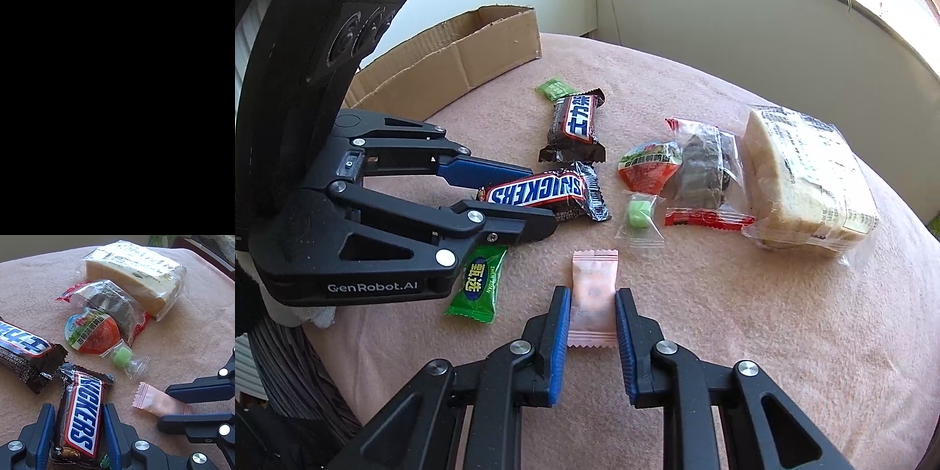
1. distance camera the surface at (230, 380)
(A) 0.077 metres
(B) 0.197 metres
(C) 0.048 metres
(D) 0.123 metres
(D)
2. What distance separates the surface at (41, 376) from the surface at (230, 380)?
(A) 0.134 metres
(B) 0.030 metres
(C) 0.064 metres
(A)
3. How far is the surface at (221, 254) from where the picture was taken?
(A) 1.002 metres
(B) 1.457 metres
(A)
4. Judging from the image, how far is the surface at (184, 258) from the surface at (183, 466)?
(A) 0.129 metres
(B) 0.233 metres
(C) 0.072 metres
(D) 0.421 metres
(D)
5. Report the depth value at the surface at (183, 466).
(A) 0.071 metres
(B) 0.044 metres
(A)
